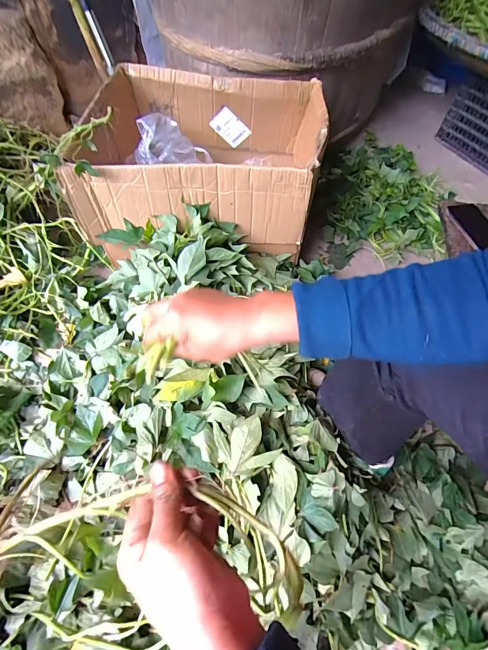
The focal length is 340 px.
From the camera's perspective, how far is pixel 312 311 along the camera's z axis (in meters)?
0.294

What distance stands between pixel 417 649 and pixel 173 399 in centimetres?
56.8

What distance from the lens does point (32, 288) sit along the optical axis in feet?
2.848

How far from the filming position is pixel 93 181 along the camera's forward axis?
70.1 cm

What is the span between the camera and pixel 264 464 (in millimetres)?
568

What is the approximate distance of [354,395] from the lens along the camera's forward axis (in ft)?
1.830

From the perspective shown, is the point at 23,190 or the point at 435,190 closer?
the point at 23,190

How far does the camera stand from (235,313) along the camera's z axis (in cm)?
30.7

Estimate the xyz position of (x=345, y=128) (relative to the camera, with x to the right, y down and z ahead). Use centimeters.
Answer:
(41.1, -79.9, 138.2)

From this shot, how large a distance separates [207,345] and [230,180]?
0.519 m

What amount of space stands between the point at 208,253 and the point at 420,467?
63.0 cm

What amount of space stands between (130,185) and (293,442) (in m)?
0.605

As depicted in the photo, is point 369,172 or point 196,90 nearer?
point 196,90

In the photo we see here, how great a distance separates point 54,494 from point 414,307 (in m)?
0.671

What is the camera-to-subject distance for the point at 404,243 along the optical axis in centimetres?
108.4

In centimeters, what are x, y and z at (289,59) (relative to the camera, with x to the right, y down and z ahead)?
(11.9, -69.2, 88.5)

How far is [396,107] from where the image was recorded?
170.9cm

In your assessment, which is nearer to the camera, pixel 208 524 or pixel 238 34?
pixel 208 524

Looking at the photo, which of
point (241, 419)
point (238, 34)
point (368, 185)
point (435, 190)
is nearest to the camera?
point (241, 419)

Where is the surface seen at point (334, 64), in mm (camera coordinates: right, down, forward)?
(259, -745, 973)

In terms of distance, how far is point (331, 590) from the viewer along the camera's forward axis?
1.792ft

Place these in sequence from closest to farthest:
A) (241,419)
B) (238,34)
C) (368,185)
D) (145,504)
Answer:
1. (145,504)
2. (241,419)
3. (238,34)
4. (368,185)

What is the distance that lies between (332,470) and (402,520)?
0.200m
